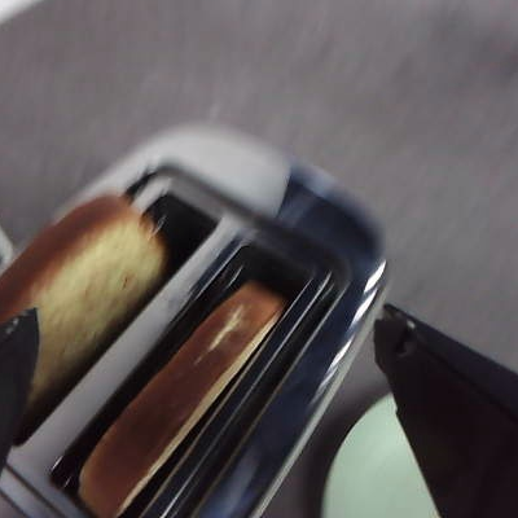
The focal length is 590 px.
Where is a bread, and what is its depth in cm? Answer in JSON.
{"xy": [149, 430], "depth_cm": 21.7}
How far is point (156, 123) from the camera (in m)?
0.574
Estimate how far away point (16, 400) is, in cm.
11.5
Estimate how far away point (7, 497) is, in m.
0.229
